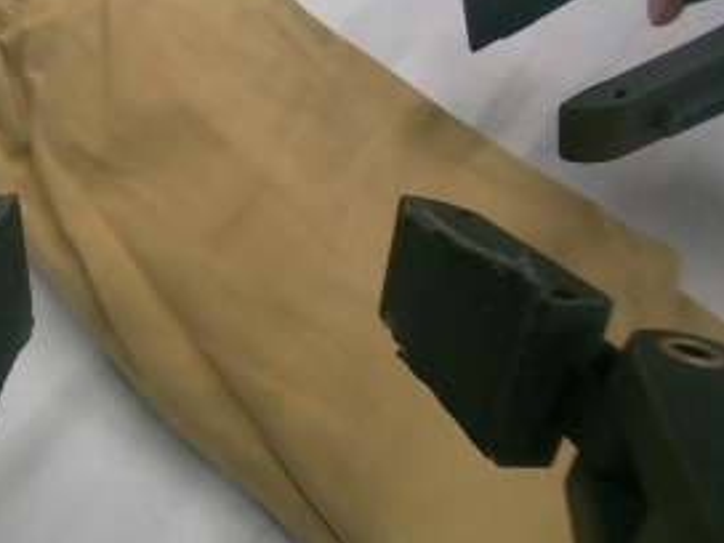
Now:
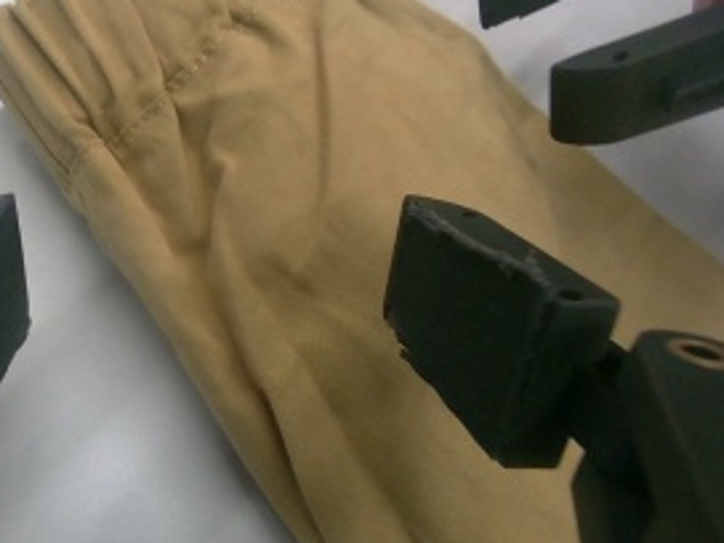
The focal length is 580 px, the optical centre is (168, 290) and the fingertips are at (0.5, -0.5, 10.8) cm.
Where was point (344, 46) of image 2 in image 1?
out of view
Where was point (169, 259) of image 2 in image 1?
[3, 161]
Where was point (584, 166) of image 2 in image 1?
[414, 102]
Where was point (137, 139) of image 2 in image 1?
out of view
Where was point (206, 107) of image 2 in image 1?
[18, 40]
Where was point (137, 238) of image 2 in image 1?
out of view
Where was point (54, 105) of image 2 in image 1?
out of view
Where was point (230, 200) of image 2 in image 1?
[40, 106]
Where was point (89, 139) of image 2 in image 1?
out of view
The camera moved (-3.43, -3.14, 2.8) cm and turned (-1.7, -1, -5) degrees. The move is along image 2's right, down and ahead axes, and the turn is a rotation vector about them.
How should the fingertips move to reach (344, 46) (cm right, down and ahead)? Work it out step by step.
Match in image 1: out of view, so can't triangulate
Depth by eye ≈ 11.8 cm
Right of the camera = (x - centre x) * depth / focal length = (344 - 168) * 11.8 / 580 = 3.6 cm
Down from the camera = (y - centre y) * depth / focal length = (46 - 290) * 11.8 / 580 = -5.0 cm
From the fingertips = (right, down, depth) - fingertips = (3.6, -5.0, 11.8) - (0.5, -0.5, 10.8) = (3.1, -4.5, 1.0) cm
Is that point where the fingertips would close? no
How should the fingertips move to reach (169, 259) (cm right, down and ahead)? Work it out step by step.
Match in image 1: (3, 161)
Lens distortion: small
Without the rotation = (3, 161) rotated by (1.7, 1, 5) degrees = (25, 130)
Parallax in x = 25 - 169 = -144 px
Pixels from centre = 25 - 168 = -143 px
Depth = (focal length * move right - pixels from centre * move ahead) / parallax = (580 * (-3.43) - (-143) * 2.8) / (-144) = (-1989.4 - (-400.4)) / (-144) = -1589 / (-144) = 11.0 cm
Right of the camera = (x - centre x) * depth / focal length = (169 - 168) * 11.0 / 580 = 0.0 cm
Down from the camera = (y - centre y) * depth / focal length = (259 - 290) * 11.0 / 580 = -0.6 cm
From the fingertips = (right, down, depth) - fingertips = (0.0, -0.6, 11.0) - (0.5, -0.5, 10.8) = (-0.5, -0.1, 0.2) cm
Is that point where the fingertips would close? yes
